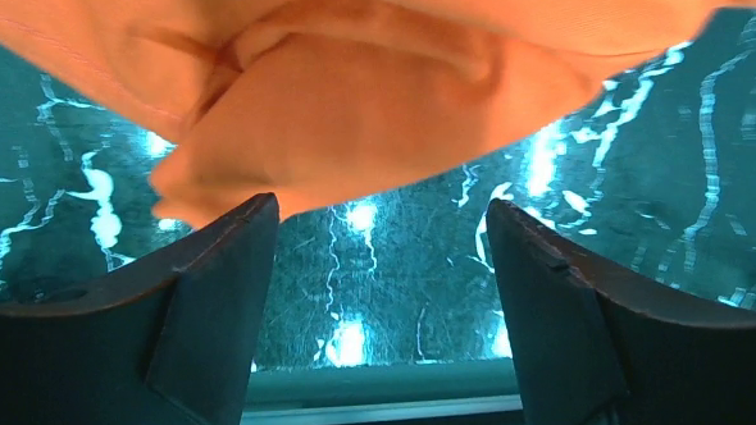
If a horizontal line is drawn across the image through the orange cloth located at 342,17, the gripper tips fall below it.
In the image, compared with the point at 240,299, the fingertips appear higher.
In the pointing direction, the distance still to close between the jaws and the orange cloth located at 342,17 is 0.022 m.
